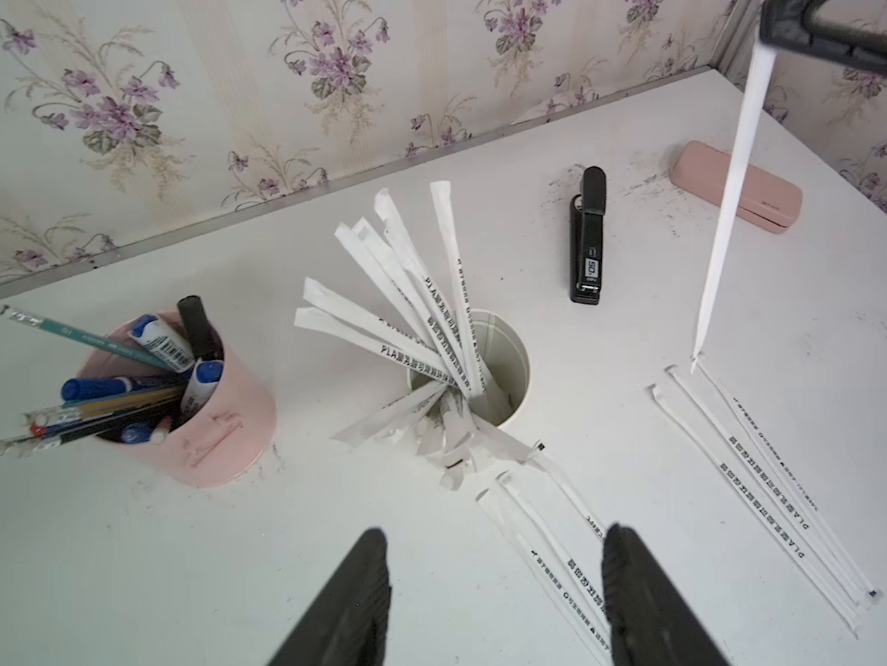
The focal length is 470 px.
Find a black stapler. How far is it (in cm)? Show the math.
Location: (590, 246)
Opposite edges: (582, 303), (590, 166)
Apparent size = √((590 − 582)² + (303 − 166)²) = 137 px
True size ≈ 15.3 cm
Distance = focal length × true size ÷ apparent size = 470 × 15.3 ÷ 137 = 52.5 cm
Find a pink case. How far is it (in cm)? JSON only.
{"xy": [766, 194], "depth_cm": 60.3}
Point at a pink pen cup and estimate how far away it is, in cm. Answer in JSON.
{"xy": [227, 426], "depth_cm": 33.6}
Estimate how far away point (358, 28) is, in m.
0.495
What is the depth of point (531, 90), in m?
0.678
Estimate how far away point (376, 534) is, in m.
0.091
